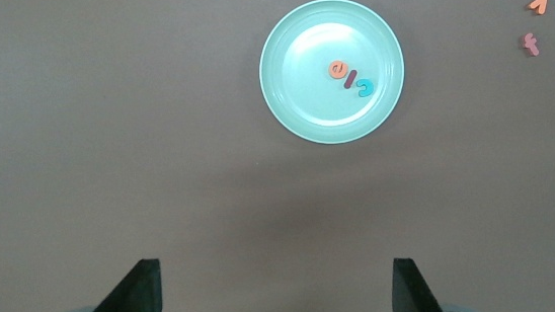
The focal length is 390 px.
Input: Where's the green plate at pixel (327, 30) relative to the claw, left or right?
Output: right
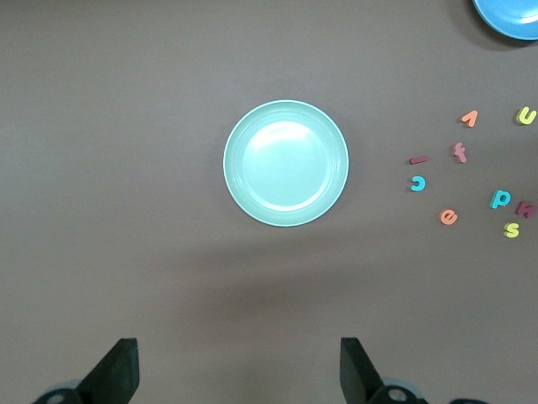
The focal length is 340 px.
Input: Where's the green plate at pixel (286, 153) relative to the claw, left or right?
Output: right
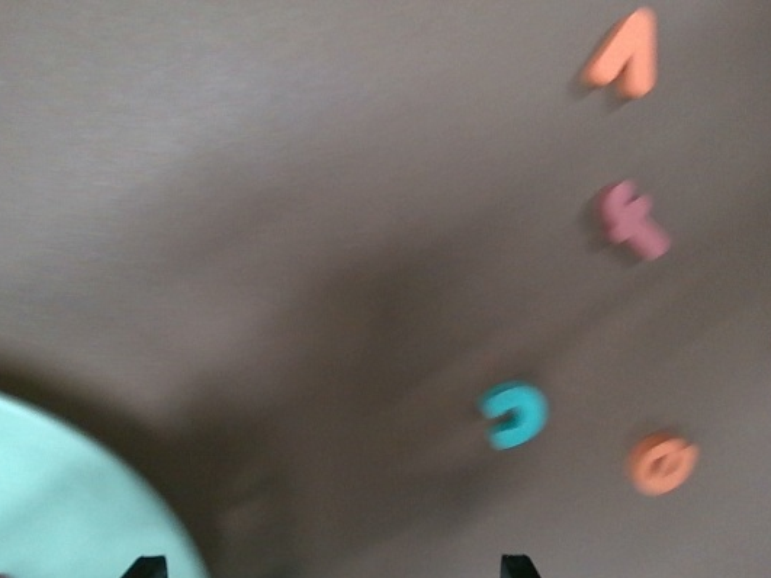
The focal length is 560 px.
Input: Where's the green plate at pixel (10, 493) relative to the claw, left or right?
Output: left
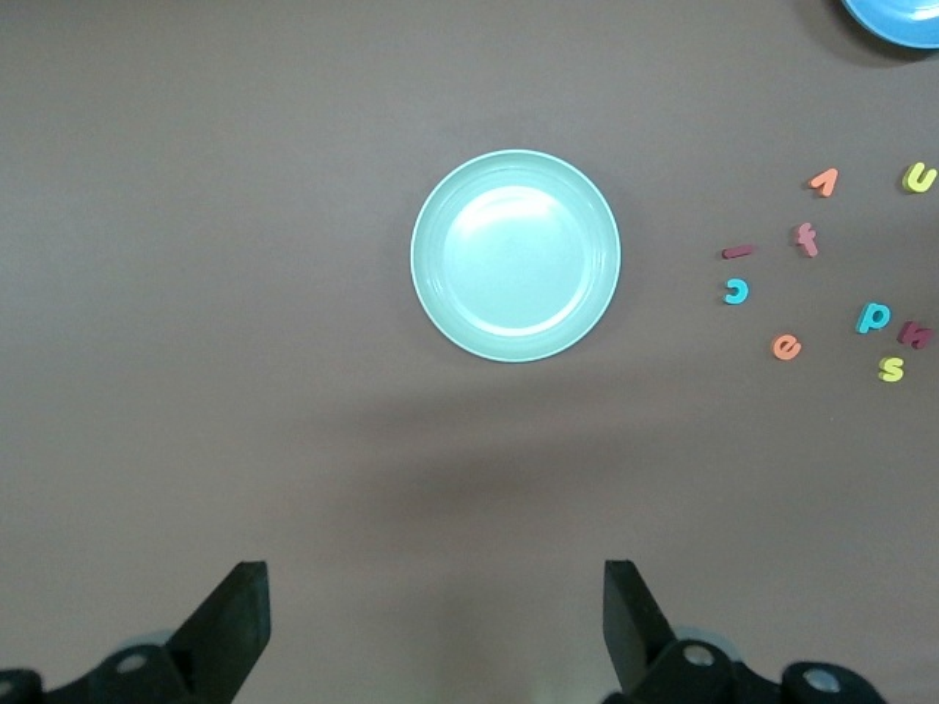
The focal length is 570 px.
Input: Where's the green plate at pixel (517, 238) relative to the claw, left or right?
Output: right
